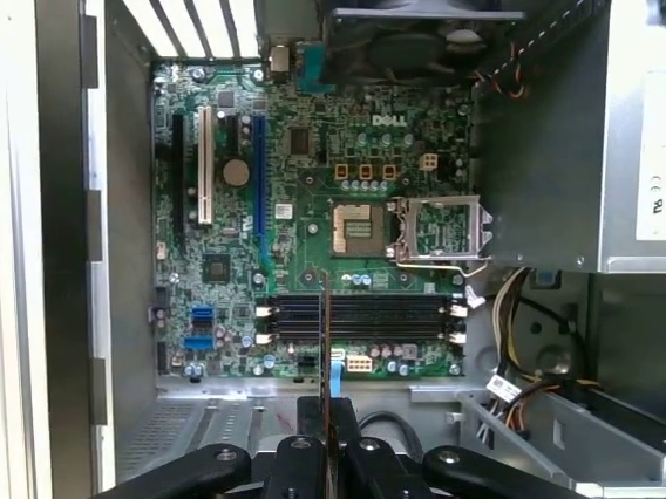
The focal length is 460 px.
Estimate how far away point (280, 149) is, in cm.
35.7
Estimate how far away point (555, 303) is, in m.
0.381
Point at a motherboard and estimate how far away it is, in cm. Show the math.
Position in the image: (299, 184)
Edge pixels: (314, 376), (318, 46)
Apparent span = √((318 − 314)² + (376 − 46)²) = 330 px
Actual span ≈ 24.4 cm
Distance from the camera = focal length × actual span / apparent span = 460 × 24.4 / 330 = 34.0 cm
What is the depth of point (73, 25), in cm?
19.7
